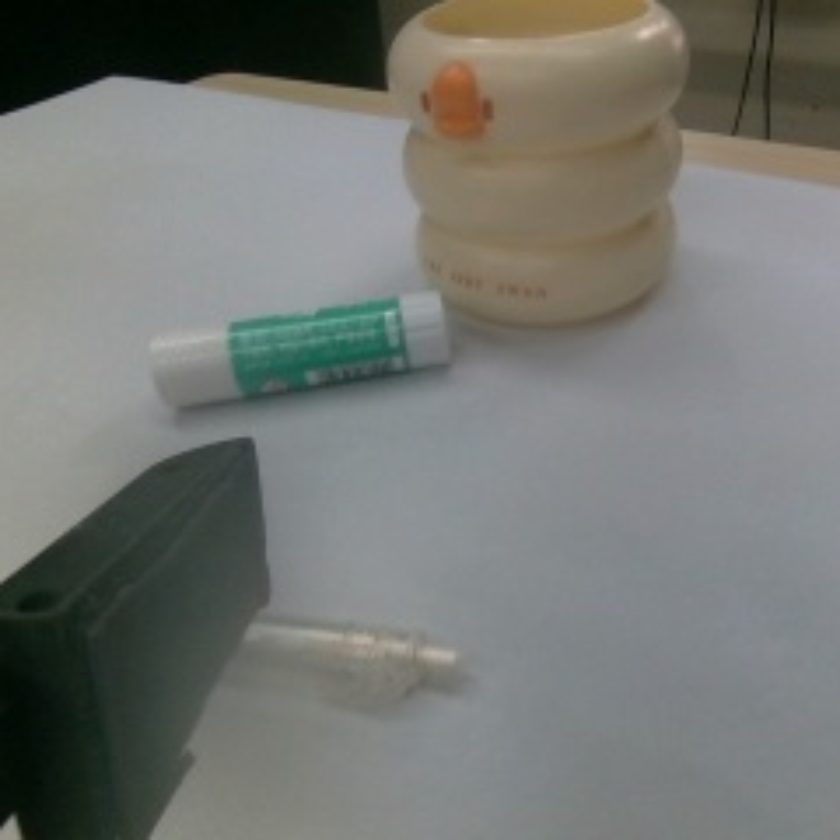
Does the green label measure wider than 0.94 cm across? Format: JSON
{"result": true}
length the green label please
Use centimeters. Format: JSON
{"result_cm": 5.5}
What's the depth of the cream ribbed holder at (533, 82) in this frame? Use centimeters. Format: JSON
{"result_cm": 22.3}
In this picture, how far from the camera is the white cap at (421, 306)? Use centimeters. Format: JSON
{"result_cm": 25.4}
